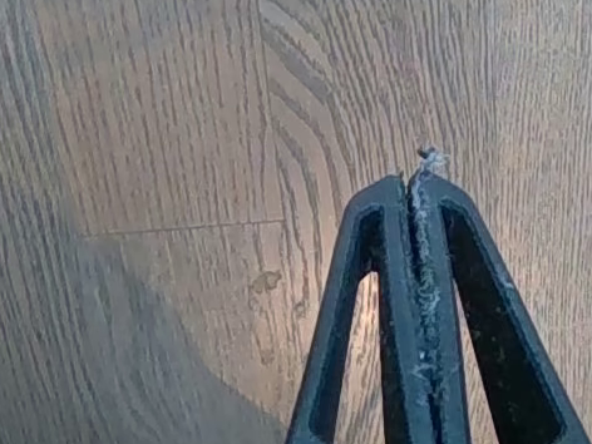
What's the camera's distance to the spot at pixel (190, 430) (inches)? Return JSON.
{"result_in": 21.6}
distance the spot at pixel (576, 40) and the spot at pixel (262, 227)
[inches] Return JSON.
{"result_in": 8.1}
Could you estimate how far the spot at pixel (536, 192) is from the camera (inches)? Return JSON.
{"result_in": 18.2}
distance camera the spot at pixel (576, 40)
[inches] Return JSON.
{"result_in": 16.9}
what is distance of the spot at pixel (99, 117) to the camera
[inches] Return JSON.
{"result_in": 18.4}
